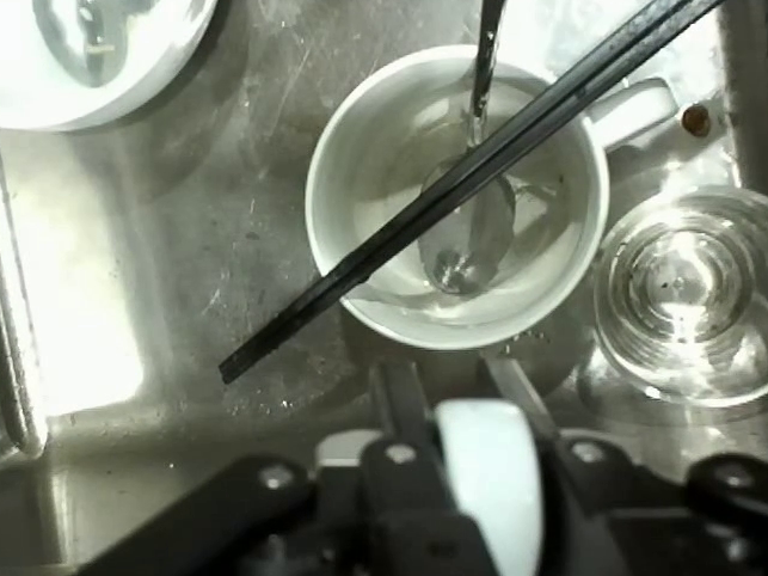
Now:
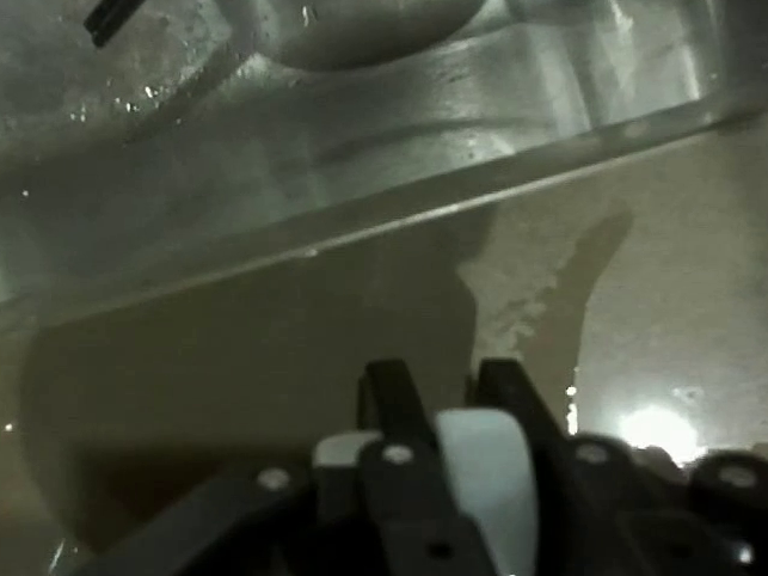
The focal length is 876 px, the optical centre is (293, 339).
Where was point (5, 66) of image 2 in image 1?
[187, 366]
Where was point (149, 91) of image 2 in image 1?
[286, 403]
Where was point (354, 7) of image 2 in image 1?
[451, 368]
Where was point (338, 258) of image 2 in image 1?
out of view
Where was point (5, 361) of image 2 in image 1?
out of view
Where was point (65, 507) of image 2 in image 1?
out of view
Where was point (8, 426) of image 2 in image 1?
out of view
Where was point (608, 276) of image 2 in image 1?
out of view
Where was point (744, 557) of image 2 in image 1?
on the gripper
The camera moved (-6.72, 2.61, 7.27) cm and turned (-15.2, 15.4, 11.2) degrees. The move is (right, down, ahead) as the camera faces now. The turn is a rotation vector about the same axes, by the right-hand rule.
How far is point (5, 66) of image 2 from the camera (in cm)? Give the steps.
In image 1: (187, 366)
Lens distortion: small
Without the rotation = (187, 366) rotated by (15.2, -15.4, -11.2) degrees = (-88, 170)
Shift in y = 170 − 66 = 104 px
Pixels from centre = 170 − 339 = -169 px
Depth = (focal length × move down − pixels from centre × move ahead) / shift = (876 × 2.61 − (-169) × 7.27) / 104 = (2286.36 − (-1228.63)) / 104 = 3514.99 / 104 = 33.8 cm
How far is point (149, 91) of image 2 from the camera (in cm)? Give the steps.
In image 1: (286, 403)
Lens distortion: small
Without the rotation = (286, 403) rotated by (15.2, -15.4, -11.2) degrees = (32, 191)
Shift in x = 32 − 149 = -117 px
Pixels from centre = 32 − 293 = -261 px
Depth = (focal length × move right − pixels from centre × move ahead) / shift = (876 × (-6.72) − (-261) × 7.27) / (-117) = (-5886.72 − (-1897.47)) / (-117) = -3989.25 / (-117) = 34.1 cm
